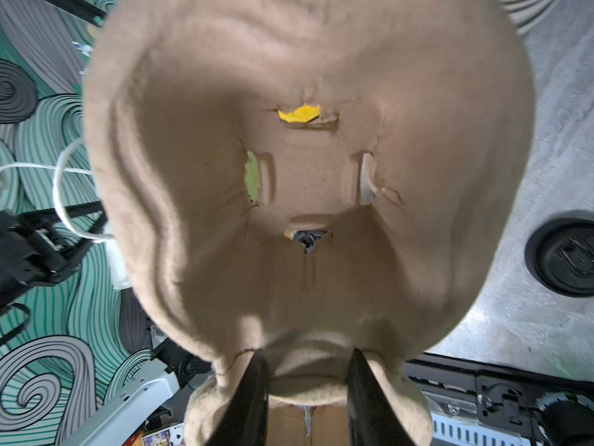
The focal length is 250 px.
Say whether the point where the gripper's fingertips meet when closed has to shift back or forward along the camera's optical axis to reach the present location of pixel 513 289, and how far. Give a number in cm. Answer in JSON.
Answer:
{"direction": "forward", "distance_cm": 23.9}

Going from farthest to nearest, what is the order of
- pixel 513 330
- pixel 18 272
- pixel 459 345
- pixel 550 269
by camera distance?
pixel 459 345 > pixel 513 330 > pixel 550 269 > pixel 18 272

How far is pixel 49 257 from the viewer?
0.266 meters

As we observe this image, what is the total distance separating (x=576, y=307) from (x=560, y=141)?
19.9 cm

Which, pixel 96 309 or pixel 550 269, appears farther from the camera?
pixel 96 309

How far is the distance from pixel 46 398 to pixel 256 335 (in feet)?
2.618

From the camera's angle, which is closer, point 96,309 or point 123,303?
point 96,309

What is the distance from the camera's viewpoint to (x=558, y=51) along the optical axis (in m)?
0.292

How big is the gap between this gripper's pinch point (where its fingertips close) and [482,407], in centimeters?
41.3

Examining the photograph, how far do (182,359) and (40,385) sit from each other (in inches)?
14.68

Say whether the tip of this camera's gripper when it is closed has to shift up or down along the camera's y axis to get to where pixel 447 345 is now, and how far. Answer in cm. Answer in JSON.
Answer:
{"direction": "down", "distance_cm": 12.8}

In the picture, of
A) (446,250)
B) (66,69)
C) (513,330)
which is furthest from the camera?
(66,69)

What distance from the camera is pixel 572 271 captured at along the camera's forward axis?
0.282 metres

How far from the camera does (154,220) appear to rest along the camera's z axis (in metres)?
0.066

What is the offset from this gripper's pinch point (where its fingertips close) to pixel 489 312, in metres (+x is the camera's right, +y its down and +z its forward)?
(0.273, 0.070, 0.255)

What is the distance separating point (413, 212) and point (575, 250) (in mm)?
354

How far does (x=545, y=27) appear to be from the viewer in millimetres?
295

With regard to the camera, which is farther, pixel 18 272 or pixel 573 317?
pixel 573 317

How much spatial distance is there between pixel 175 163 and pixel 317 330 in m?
0.066

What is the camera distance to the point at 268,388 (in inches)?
3.35

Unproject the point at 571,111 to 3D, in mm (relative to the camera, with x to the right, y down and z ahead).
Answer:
(337, -128, 291)

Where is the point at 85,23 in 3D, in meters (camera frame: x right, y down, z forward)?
(-0.543, -0.479, 0.664)

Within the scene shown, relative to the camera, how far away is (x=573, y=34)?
0.284m

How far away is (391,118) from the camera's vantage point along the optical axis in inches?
2.83

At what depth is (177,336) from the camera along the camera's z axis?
84 millimetres

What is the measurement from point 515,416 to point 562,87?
1.332ft

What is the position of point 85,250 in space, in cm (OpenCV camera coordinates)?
(-23.8, 2.9, 29.5)
